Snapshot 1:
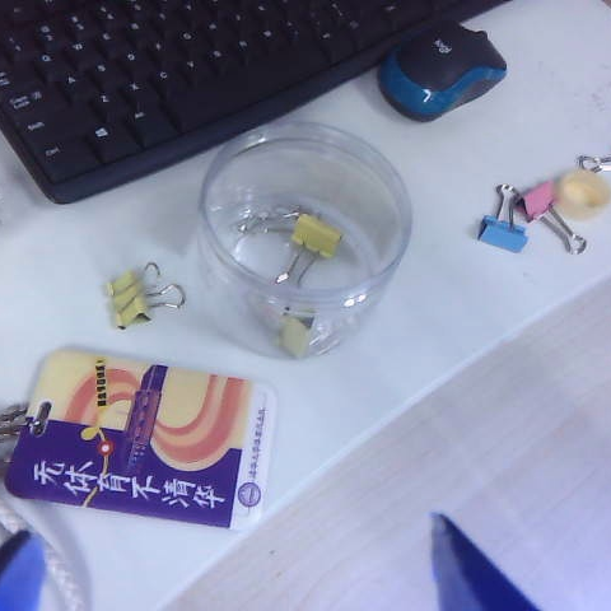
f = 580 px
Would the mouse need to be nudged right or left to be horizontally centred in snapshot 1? Left
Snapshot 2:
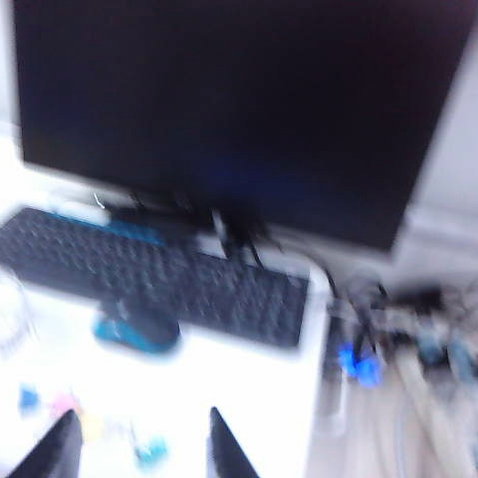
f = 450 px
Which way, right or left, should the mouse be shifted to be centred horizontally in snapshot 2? Right
